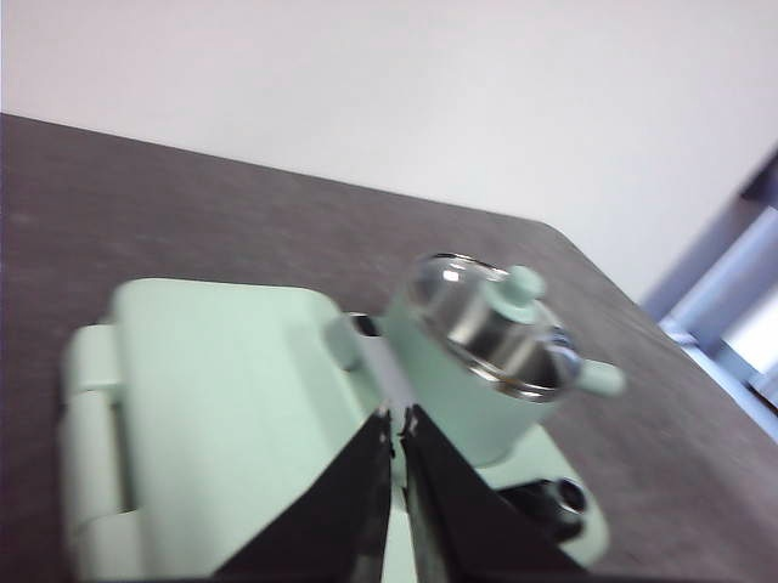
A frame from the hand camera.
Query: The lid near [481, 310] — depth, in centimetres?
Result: Approximately 41.6 centimetres
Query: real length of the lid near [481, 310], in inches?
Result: Approximately 5.9 inches
